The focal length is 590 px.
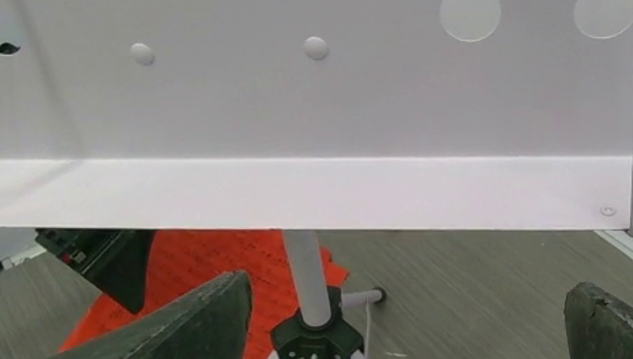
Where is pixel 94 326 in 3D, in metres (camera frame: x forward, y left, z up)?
(0.736, 0.257, -0.176)

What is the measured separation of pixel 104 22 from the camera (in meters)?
0.223

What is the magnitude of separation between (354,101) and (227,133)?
54mm

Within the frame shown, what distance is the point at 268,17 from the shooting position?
0.683 ft

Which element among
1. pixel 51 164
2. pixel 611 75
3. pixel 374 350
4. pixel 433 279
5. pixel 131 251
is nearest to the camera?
pixel 611 75

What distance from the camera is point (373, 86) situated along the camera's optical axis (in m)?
0.216

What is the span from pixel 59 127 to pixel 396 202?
140mm

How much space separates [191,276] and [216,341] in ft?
2.190

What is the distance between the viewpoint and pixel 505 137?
215 millimetres

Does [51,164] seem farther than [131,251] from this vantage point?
No

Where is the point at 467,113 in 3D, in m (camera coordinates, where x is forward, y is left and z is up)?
(0.213, -0.056, 0.024)

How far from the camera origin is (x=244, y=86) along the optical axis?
0.228 m

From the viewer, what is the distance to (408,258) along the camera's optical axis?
2.510ft

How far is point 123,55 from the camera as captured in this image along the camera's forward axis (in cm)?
23.0

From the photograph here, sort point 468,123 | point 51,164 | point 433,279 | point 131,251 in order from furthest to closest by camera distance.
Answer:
1. point 433,279
2. point 131,251
3. point 51,164
4. point 468,123

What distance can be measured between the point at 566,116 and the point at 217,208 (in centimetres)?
13.5

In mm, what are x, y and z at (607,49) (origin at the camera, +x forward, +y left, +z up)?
(184, -96, 43)

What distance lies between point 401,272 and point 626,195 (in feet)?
1.859

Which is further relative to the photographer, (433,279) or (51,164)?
(433,279)

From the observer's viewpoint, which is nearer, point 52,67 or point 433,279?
point 52,67

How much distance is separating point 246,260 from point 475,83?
2.006ft

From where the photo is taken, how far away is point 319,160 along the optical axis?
241mm

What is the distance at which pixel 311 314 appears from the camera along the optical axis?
38.4 cm
